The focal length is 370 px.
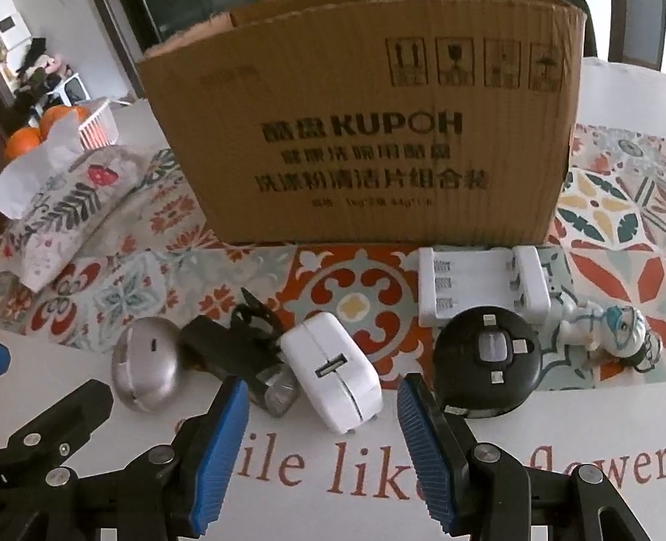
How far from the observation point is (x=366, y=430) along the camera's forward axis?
165 millimetres

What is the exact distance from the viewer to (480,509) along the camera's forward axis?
0.060 meters

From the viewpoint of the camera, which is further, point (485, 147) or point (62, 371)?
point (62, 371)

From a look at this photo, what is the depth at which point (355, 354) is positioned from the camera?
146 mm

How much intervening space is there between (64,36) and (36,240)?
6.079 ft

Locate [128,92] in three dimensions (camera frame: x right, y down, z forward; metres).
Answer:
(-1.024, -0.920, 1.501)

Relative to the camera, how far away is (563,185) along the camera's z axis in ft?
0.566

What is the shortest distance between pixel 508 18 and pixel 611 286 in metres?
0.169

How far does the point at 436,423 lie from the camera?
3.40 inches

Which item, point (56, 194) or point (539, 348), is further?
point (56, 194)

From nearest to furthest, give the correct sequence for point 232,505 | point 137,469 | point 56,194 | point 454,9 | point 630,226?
1. point 137,469
2. point 454,9
3. point 232,505
4. point 630,226
5. point 56,194

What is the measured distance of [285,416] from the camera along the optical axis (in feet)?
0.584

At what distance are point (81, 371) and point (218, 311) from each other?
122 mm

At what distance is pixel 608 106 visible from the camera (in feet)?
1.096

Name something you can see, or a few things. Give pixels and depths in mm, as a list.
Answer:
- white battery charger (483, 284): 199 mm
- white charger plug (334, 374): 141 mm
- black flashlight (244, 362): 172 mm
- silver oval case (146, 374): 178 mm
- small white figurine (608, 329): 145 mm
- open cardboard box (375, 129): 174 mm

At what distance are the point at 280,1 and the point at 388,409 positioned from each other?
0.985 ft

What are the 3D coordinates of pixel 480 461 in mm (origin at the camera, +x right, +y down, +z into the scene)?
(34, 42, 70)

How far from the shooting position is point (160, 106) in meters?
0.178
